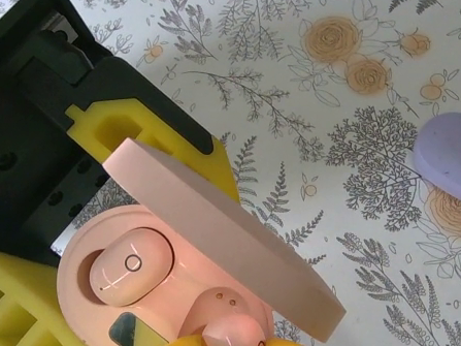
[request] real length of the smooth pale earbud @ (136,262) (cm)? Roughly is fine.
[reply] ~2 centimeters
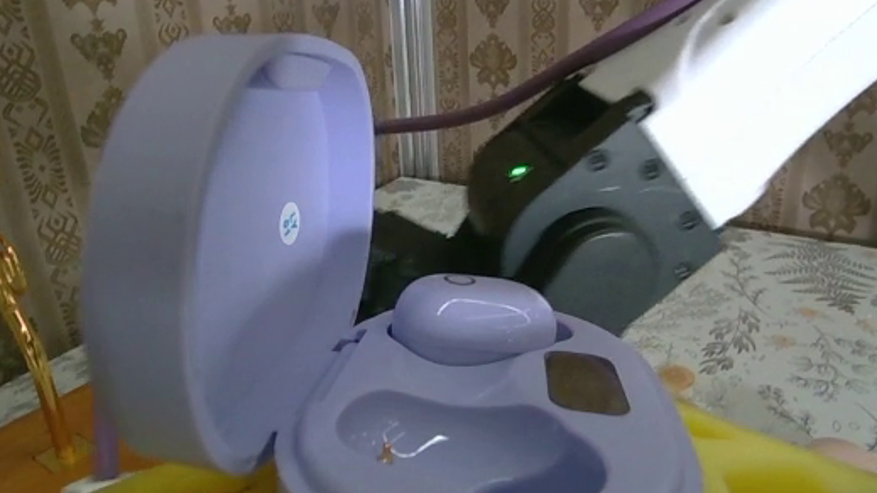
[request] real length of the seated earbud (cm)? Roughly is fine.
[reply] ~2 centimeters
